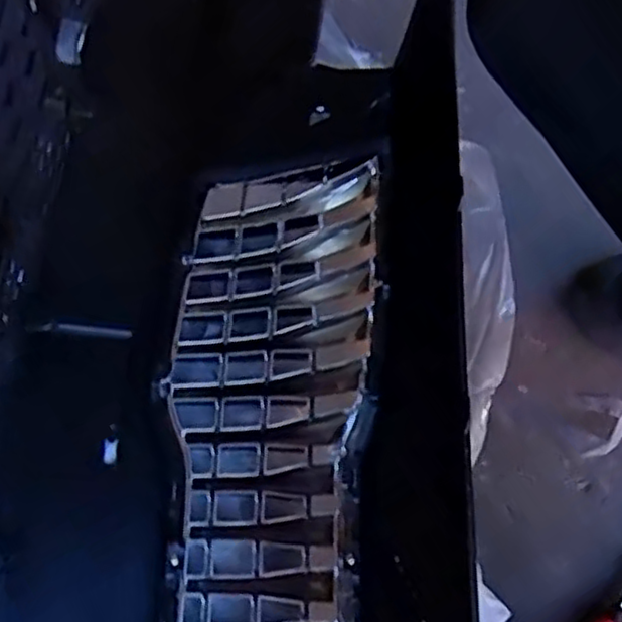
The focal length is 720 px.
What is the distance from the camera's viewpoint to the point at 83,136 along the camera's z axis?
667 millimetres

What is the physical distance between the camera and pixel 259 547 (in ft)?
1.858

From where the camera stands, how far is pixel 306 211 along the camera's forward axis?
659 millimetres

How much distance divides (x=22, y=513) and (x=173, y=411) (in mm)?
144

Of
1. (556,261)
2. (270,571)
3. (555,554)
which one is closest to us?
(270,571)

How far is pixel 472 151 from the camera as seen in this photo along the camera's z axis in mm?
674

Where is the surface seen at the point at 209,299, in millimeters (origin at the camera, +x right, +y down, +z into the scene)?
(-89, -10, 637)

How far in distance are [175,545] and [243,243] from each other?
0.270 metres

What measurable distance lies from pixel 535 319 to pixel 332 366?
0.217 m

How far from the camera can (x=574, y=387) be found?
26.08 inches

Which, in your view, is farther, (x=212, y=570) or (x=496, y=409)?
(x=496, y=409)

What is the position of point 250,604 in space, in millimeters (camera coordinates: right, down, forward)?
(-48, 231, 551)

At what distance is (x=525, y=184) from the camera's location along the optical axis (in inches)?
27.81

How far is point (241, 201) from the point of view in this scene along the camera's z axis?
2.169 ft

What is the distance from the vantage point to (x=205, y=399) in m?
0.616

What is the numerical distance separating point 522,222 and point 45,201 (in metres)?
0.445

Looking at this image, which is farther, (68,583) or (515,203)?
(515,203)

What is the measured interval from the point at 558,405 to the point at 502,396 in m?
0.057

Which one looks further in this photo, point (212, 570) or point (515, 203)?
point (515, 203)

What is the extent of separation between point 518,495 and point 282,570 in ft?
0.736

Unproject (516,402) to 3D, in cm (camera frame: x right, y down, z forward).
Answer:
(18.9, 8.4, 65.0)

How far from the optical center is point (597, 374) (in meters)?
0.664

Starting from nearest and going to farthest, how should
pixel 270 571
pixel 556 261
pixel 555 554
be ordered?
pixel 270 571, pixel 555 554, pixel 556 261
